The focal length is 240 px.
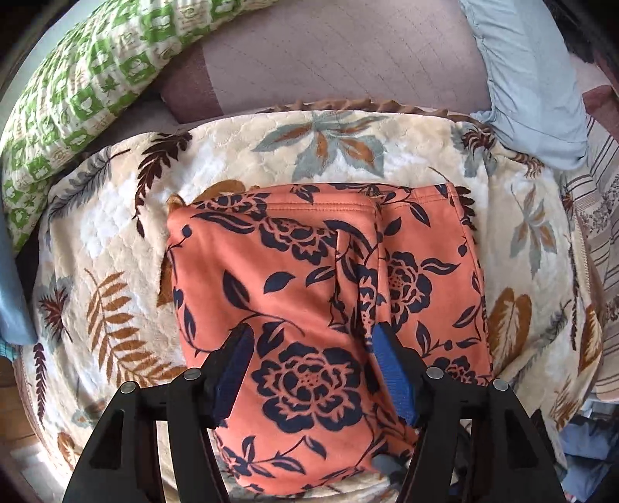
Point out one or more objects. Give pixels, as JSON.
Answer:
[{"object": "cream leaf-patterned blanket", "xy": [115, 240]}, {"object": "light blue cloth", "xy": [533, 77]}, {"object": "green-and-white patterned pillow", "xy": [77, 96]}]

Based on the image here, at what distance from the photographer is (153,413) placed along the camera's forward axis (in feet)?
0.190

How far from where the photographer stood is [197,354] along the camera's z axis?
0.425 ft
